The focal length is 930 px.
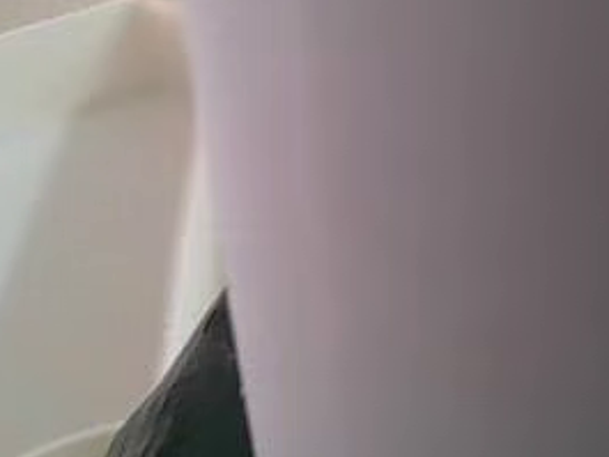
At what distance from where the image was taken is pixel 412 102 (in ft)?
0.15

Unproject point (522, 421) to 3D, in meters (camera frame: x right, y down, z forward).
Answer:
(0.013, 0.011, 0.053)

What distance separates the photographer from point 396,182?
4.9 cm

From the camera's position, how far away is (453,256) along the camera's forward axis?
50mm

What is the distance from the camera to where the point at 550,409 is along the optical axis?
0.05m

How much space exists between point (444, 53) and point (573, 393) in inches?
0.81

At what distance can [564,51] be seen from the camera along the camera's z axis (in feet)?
0.14

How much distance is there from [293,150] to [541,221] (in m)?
0.01

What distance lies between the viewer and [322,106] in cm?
5.0

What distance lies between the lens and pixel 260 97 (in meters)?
0.05

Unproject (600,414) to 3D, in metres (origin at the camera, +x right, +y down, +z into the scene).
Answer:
(0.017, 0.011, 0.051)

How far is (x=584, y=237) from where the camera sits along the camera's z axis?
0.05 m

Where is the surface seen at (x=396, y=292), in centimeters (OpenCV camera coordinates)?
(0.5, 0.4, 5.3)

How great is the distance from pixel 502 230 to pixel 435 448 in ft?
0.05

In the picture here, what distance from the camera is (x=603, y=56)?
42 mm
